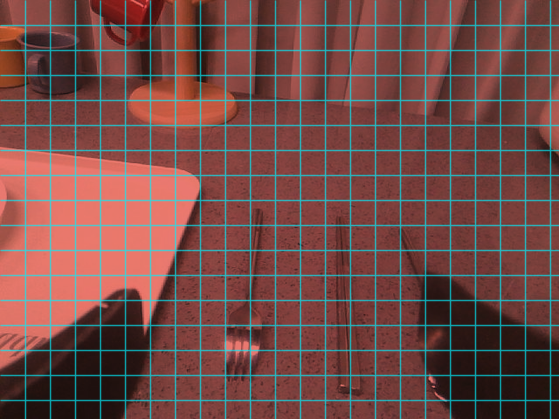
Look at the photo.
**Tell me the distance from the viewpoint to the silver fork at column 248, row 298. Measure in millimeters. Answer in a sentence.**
The silver fork at column 248, row 298 sits 329 millimetres from the camera.

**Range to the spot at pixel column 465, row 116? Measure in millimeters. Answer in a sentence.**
From the viewpoint of this photo, the spot at pixel column 465, row 116 is 700 millimetres away.

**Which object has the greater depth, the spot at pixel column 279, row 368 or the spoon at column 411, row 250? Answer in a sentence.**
Measured from the camera, the farther of the spot at pixel column 279, row 368 and the spoon at column 411, row 250 is the spoon at column 411, row 250.

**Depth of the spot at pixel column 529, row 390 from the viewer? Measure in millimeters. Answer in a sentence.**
The depth of the spot at pixel column 529, row 390 is 72 millimetres.

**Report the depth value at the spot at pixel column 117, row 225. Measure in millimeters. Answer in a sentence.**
The distance between the camera and the spot at pixel column 117, row 225 comes out to 385 millimetres.

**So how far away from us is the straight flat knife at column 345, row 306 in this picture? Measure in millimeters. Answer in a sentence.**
Looking through the camera, the straight flat knife at column 345, row 306 is about 335 millimetres away.

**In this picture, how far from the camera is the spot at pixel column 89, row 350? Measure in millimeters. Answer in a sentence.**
In camera coordinates, the spot at pixel column 89, row 350 has a depth of 87 millimetres.

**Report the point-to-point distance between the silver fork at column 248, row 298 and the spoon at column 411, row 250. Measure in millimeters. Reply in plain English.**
Straight-line distance, the silver fork at column 248, row 298 to the spoon at column 411, row 250: 165 millimetres.

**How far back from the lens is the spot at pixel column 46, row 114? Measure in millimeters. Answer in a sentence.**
The camera sees the spot at pixel column 46, row 114 at a depth of 551 millimetres.

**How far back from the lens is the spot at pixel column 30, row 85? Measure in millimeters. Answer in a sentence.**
From where the picture was taken, the spot at pixel column 30, row 85 is about 617 millimetres away.

